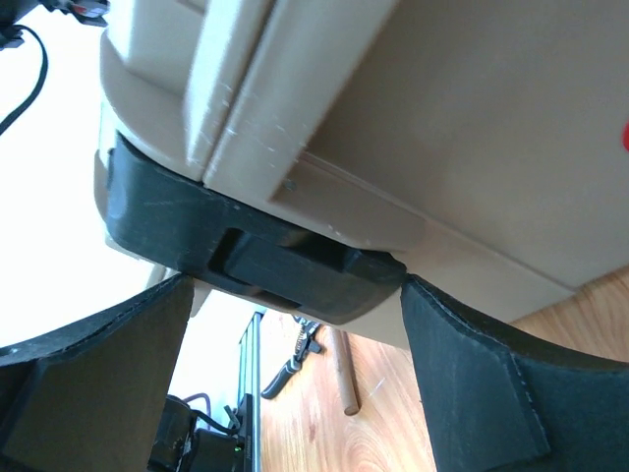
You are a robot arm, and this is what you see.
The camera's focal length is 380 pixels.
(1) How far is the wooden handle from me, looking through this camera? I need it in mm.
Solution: 367 mm.
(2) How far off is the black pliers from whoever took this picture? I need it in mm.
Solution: 443 mm.
